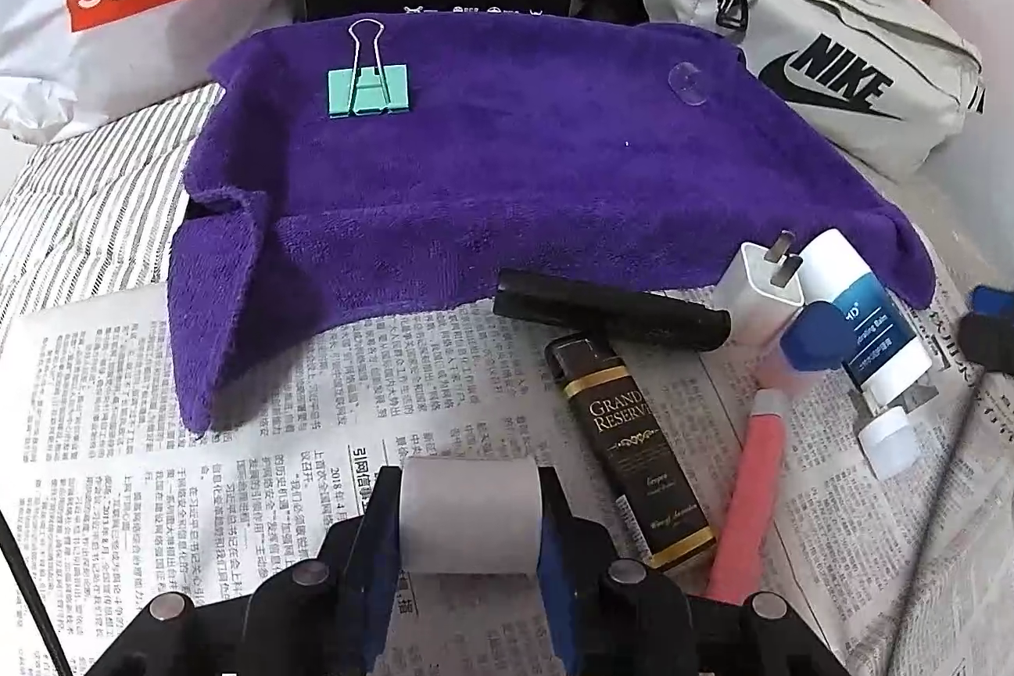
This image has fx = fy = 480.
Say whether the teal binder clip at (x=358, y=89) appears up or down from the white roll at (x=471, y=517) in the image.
up
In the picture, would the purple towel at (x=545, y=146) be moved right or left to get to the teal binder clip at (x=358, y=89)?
left
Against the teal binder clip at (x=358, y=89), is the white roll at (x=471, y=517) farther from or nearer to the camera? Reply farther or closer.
closer
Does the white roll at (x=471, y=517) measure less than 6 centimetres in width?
Yes.
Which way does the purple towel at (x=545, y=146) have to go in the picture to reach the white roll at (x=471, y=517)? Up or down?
down
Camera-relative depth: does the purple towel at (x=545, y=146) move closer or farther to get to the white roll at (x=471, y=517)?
closer
